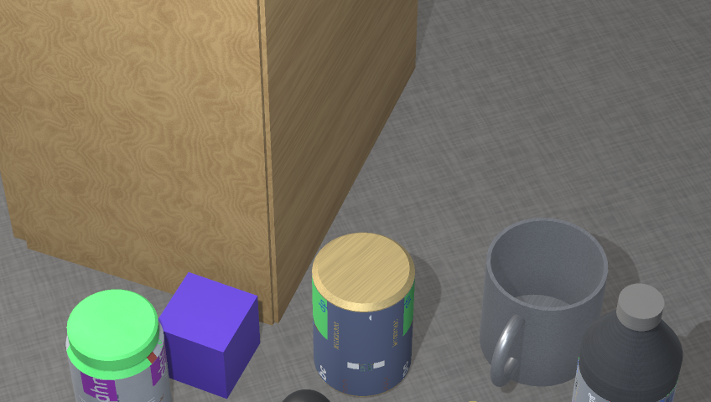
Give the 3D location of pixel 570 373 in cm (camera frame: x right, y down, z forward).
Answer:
(16.1, 13.0, 135.1)

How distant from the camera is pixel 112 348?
123.4cm

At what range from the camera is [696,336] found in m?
1.386

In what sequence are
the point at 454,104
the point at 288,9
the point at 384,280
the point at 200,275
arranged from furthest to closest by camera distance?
the point at 454,104 > the point at 200,275 > the point at 384,280 > the point at 288,9

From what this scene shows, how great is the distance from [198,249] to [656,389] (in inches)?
14.39

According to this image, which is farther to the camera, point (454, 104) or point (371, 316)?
point (454, 104)

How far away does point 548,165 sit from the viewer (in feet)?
4.942

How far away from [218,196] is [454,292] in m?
0.223

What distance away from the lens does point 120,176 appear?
1.328 metres

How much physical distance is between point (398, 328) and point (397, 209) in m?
0.195

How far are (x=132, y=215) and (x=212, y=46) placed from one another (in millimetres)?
216

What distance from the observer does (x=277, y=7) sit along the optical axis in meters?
1.176

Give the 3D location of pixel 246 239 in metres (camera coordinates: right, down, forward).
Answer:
(-0.080, 0.029, 1.325)

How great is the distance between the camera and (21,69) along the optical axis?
1283mm

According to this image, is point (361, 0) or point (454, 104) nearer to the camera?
point (361, 0)

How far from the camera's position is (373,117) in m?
1.494

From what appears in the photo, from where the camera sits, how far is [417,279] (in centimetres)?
142.3
